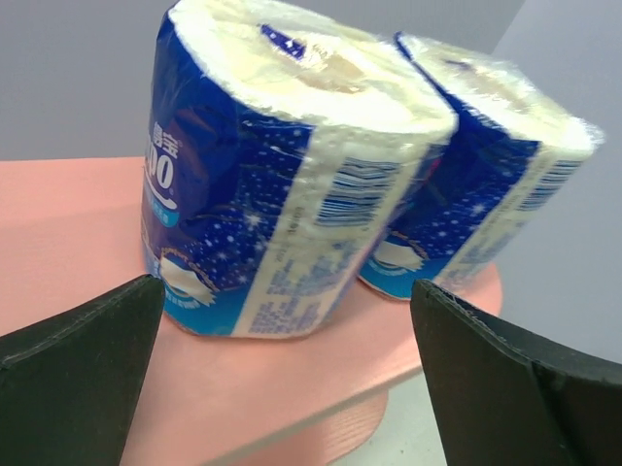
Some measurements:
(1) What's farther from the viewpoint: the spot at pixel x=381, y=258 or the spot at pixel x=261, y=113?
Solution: The spot at pixel x=381, y=258
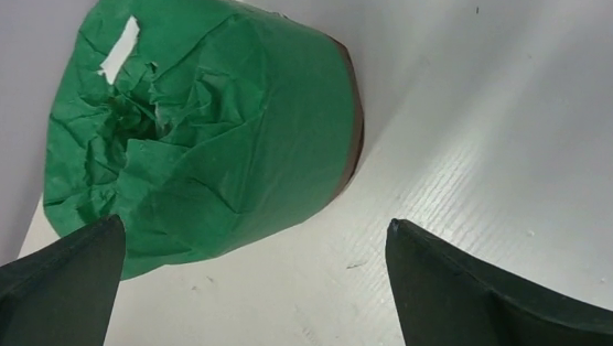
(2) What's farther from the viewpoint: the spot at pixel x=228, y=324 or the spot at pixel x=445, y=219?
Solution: The spot at pixel x=228, y=324
